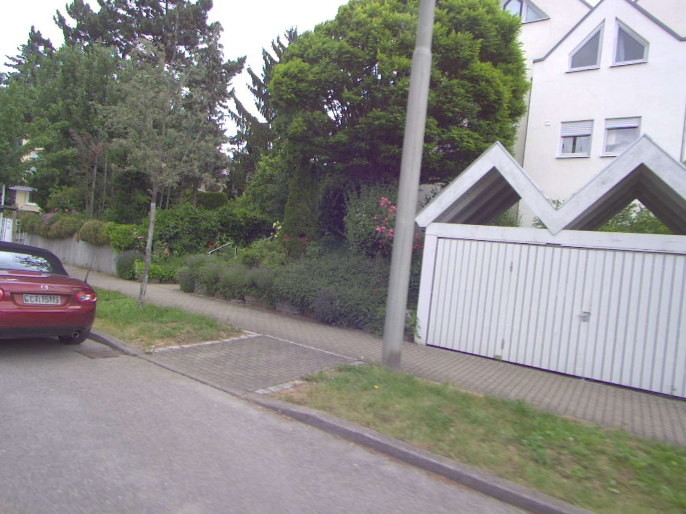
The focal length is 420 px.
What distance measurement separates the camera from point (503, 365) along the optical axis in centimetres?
716

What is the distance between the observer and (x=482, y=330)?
24.9 feet

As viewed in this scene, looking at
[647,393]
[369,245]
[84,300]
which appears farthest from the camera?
[369,245]

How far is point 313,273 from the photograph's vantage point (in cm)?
1035

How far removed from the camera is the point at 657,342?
618cm

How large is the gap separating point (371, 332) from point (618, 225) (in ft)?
19.6

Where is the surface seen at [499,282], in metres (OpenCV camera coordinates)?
(2.85, 0.44, 7.53)

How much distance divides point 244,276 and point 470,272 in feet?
19.8

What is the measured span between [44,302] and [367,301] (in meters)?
5.62

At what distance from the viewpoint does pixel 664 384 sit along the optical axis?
6.06m

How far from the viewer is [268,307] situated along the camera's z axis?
34.7 ft

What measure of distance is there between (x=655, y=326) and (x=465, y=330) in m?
2.95

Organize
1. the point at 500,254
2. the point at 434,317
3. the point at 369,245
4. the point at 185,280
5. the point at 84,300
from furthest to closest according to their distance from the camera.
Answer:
the point at 185,280
the point at 369,245
the point at 434,317
the point at 500,254
the point at 84,300

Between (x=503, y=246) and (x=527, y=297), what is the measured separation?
3.16 feet

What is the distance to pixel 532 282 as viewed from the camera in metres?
7.21

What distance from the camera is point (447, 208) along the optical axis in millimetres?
8115

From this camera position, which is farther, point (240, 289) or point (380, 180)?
point (380, 180)

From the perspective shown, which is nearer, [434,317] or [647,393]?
[647,393]

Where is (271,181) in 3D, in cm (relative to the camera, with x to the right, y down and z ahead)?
(-287, -293, 1735)

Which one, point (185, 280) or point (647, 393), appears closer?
point (647, 393)

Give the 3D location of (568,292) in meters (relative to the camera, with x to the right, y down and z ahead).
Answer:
(3.77, 0.57, 6.87)

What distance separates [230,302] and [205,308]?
121 centimetres

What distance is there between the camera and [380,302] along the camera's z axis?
9.12 meters
